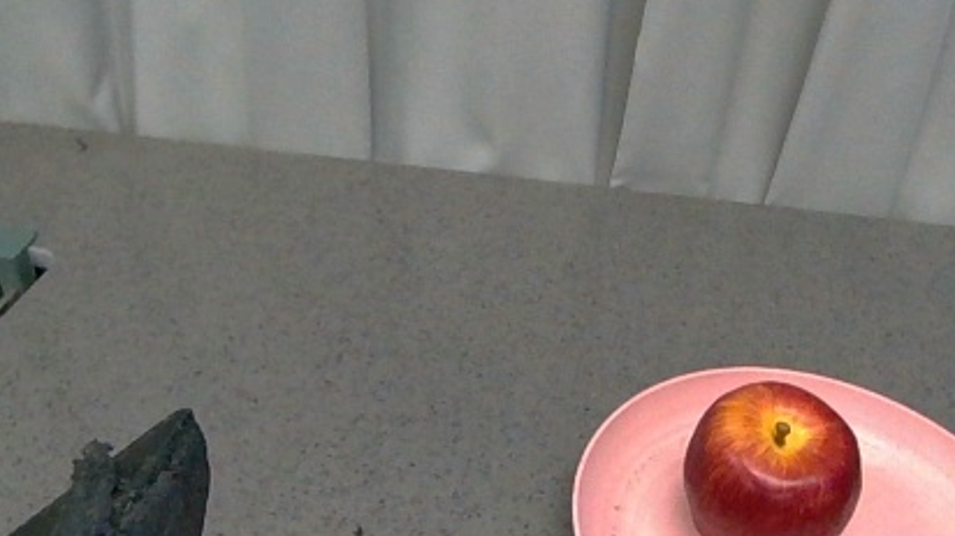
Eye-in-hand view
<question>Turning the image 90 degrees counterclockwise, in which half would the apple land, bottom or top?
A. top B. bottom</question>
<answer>A</answer>
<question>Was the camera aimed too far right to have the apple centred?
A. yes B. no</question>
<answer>B</answer>
